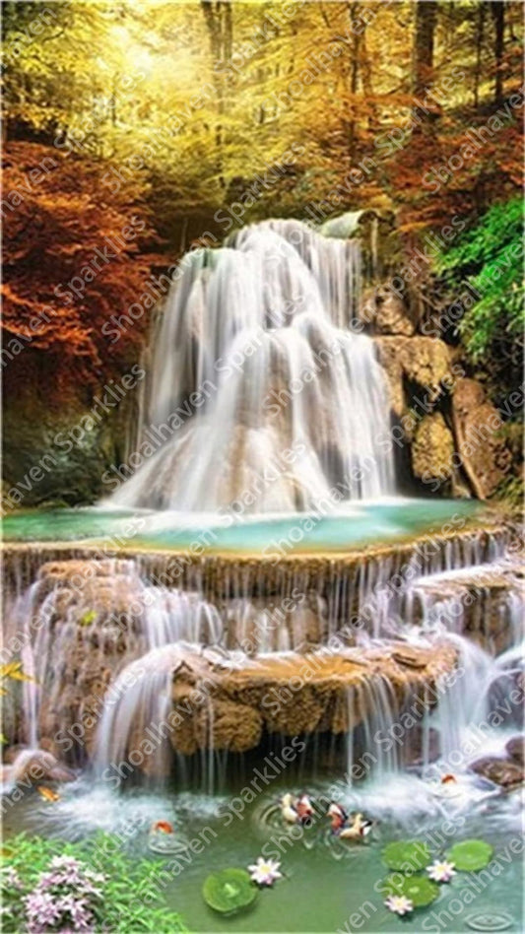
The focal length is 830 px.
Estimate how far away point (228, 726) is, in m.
4.293
